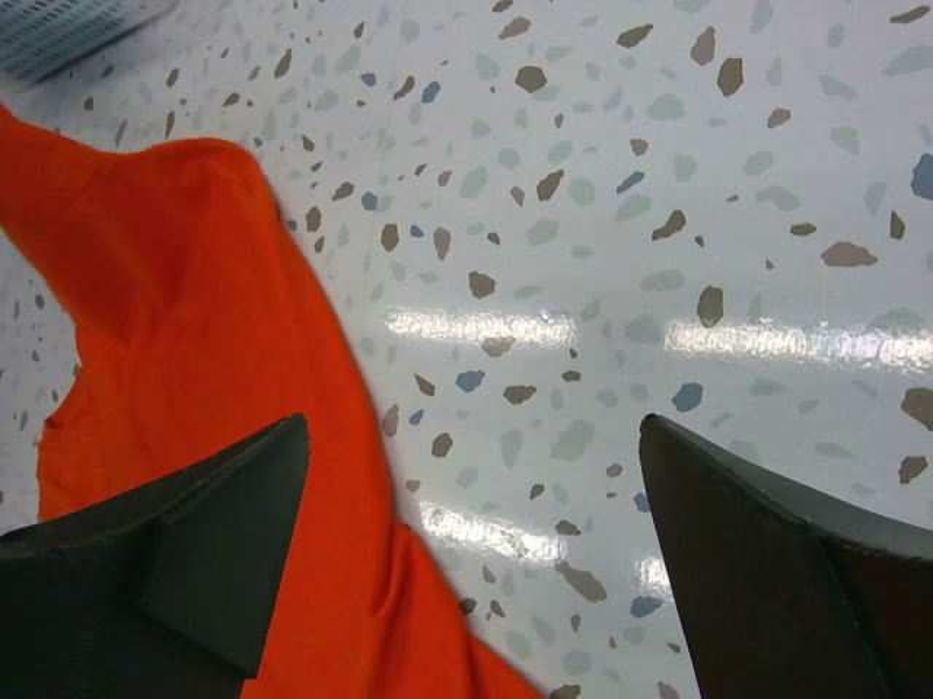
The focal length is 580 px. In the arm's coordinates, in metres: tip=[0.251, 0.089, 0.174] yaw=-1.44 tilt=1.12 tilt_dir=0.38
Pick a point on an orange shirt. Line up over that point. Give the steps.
Orange shirt: at (212, 338)
Spot straight below the gripper: (624, 446)
Offset right in the picture ≈ -0.300 m
Offset up in the picture ≈ 0.084 m
Picture right, in the arm's axes = (cos(yaw), sin(yaw)) = (cos(-1.44), sin(-1.44)) = (0.130, -0.991)
Picture up, in the arm's axes = (-sin(yaw), cos(yaw)) = (0.991, 0.130)
Move = offset right * picture right + offset up * picture up = -0.300 * (0.130, -0.991) + 0.084 * (0.991, 0.130) = (0.044, 0.308) m
Target = tip + move = (0.251, 0.089) + (0.044, 0.308) = (0.295, 0.397) m
Distance to move = sqrt(0.044^2 + 0.308^2) = 0.311 m
Lined up before moving (within 0.02 m)? 0.311 >= 0.02, so no
